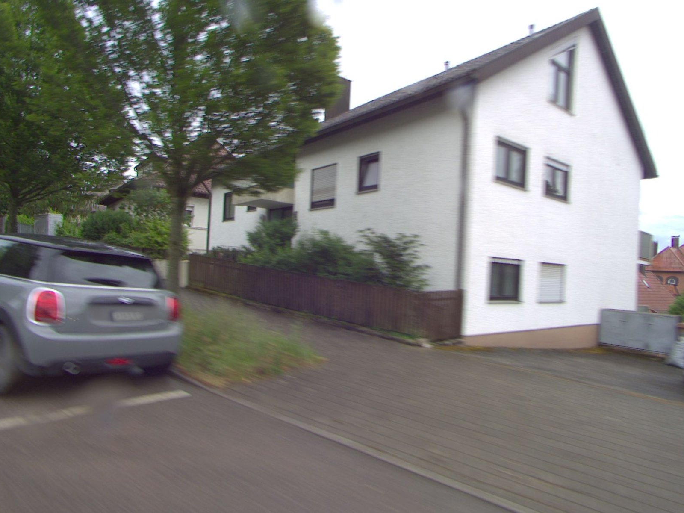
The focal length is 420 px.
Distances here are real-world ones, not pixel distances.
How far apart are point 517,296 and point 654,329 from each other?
519 cm

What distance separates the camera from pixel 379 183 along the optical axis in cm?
1136

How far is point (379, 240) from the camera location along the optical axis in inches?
380

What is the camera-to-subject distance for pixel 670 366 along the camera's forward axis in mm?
11102

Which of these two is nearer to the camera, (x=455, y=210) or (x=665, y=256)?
(x=455, y=210)

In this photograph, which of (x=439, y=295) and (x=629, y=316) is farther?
(x=629, y=316)

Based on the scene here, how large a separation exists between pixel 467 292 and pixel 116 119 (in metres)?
7.37

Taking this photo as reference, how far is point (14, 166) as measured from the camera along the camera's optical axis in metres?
10.4

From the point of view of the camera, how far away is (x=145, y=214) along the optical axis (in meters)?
15.9

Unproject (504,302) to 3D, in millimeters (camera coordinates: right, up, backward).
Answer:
(3870, -1039, -9923)

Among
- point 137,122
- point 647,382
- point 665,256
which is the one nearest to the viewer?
point 137,122

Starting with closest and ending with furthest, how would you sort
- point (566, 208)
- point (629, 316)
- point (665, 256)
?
1. point (566, 208)
2. point (629, 316)
3. point (665, 256)

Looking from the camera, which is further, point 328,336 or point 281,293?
point 281,293

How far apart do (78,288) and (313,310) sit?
6.00 m

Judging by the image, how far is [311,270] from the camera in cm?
1040

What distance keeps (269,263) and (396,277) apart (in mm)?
3877

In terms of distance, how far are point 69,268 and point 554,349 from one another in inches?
444

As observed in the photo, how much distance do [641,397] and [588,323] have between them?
281 inches

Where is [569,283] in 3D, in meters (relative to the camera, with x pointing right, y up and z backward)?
(6.47, -0.73, -11.81)

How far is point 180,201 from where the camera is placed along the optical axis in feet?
23.9

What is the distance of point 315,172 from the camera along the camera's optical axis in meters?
14.1

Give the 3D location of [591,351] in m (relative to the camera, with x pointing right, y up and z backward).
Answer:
(7.41, -2.70, -12.25)

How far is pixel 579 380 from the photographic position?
270 inches
